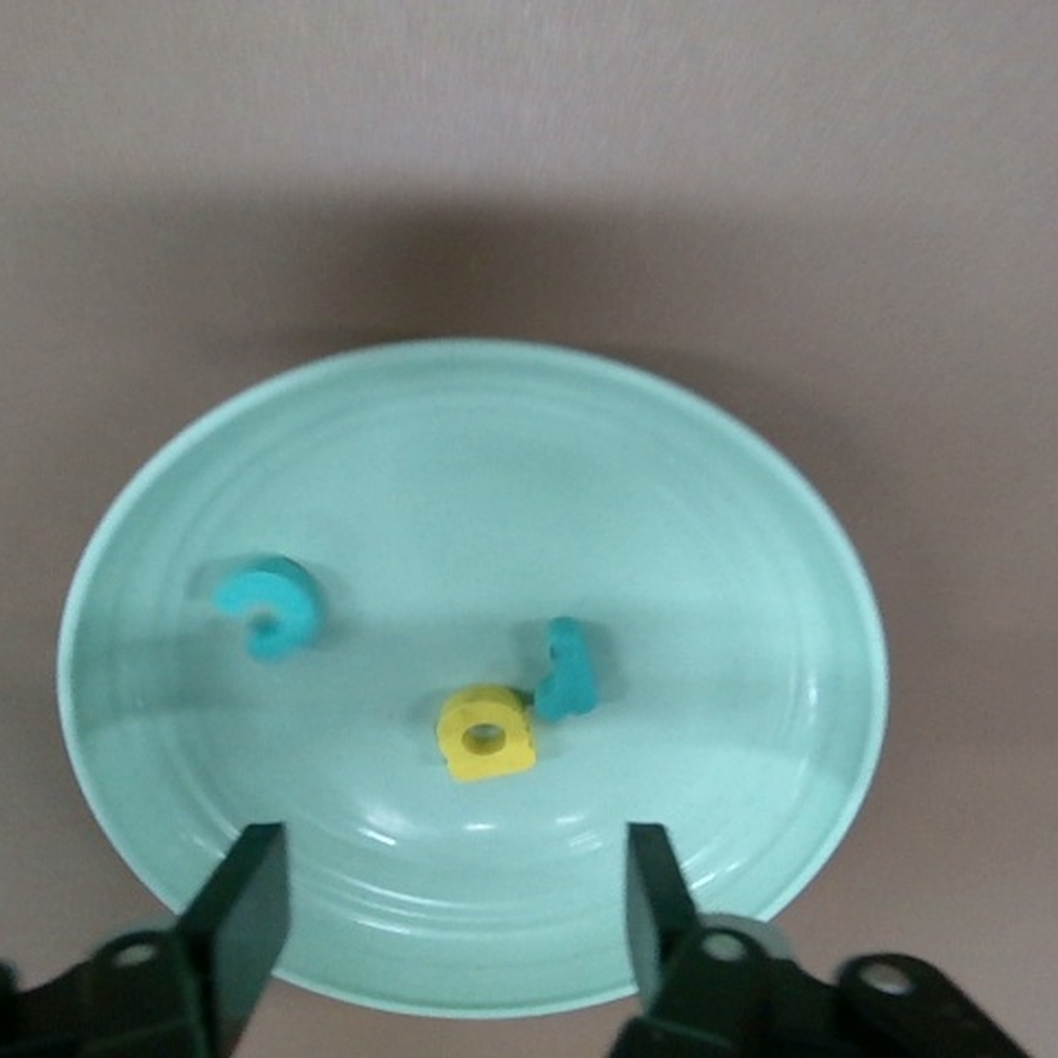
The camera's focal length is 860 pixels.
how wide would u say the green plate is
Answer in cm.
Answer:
About 19.3 cm.
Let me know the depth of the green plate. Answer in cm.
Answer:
About 18.2 cm.
